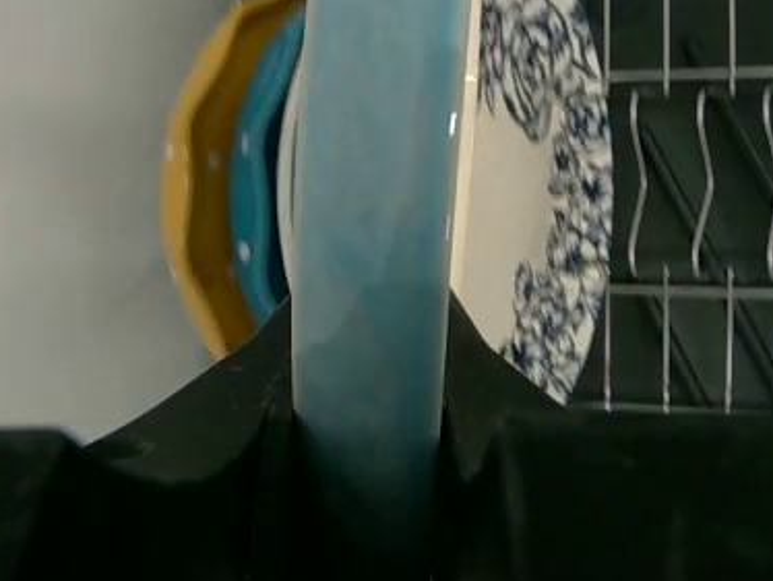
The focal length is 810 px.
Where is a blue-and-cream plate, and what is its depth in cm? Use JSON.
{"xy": [387, 112], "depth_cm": 7.5}
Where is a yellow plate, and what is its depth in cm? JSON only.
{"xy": [205, 195], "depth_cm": 29.4}
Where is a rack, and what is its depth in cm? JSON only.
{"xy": [738, 71], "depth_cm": 42.1}
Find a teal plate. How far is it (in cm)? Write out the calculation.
Position in the image: (263, 164)
Opposite edges: (253, 312), (271, 40)
Size in the image = √((271 − 253)² + (312 − 40)²) = 273 px
True size ≈ 10.1 cm
Depth = focal length × true size / size in the image = 810 × 10.1 / 273 = 30.0 cm
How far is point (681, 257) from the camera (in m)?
0.426
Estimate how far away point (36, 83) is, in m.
0.433
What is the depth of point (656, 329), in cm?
42.1
